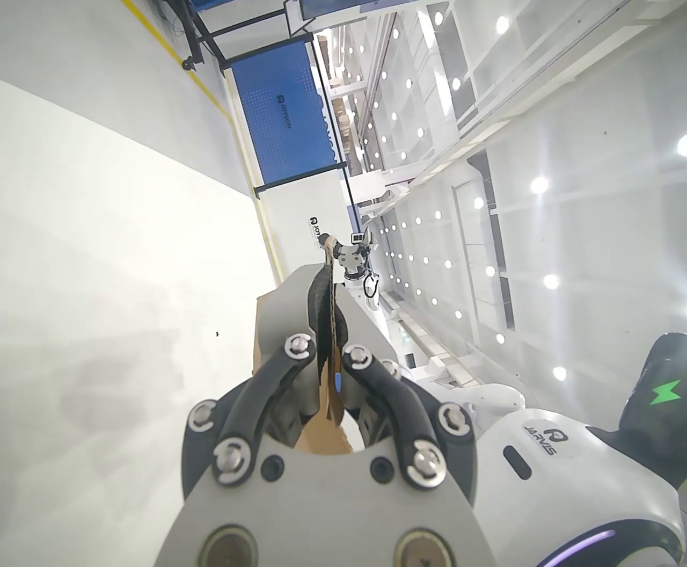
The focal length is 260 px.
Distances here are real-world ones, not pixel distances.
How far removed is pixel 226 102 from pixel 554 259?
4875mm

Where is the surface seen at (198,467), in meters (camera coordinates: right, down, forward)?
(-0.032, 0.045, 0.062)

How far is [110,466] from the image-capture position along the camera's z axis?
185 millimetres

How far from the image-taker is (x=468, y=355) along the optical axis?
5893 millimetres

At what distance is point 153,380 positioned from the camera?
10.13 inches

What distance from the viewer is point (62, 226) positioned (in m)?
0.189

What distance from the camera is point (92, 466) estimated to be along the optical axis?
170 mm

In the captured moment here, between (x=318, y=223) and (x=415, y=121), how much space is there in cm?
376.0

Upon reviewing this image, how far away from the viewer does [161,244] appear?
1.048 feet

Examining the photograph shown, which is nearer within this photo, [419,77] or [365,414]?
[365,414]

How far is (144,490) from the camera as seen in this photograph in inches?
8.23

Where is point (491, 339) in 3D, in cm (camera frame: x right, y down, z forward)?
(344.5, 106.3, 530.2)

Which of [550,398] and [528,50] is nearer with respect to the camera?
[528,50]

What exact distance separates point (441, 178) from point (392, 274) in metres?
3.100

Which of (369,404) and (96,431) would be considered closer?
(369,404)

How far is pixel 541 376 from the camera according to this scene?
427.9 centimetres

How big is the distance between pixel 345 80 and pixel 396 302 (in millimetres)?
5779

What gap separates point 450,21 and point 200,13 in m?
3.662

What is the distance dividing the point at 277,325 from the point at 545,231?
15.859 feet

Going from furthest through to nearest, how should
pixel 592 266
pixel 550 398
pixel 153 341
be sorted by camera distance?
pixel 550 398 > pixel 592 266 > pixel 153 341

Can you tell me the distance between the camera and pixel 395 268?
304.21 inches

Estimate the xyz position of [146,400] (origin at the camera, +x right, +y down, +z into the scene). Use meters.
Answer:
(-0.176, 0.109, 0.241)

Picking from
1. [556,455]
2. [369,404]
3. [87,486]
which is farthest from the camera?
[556,455]
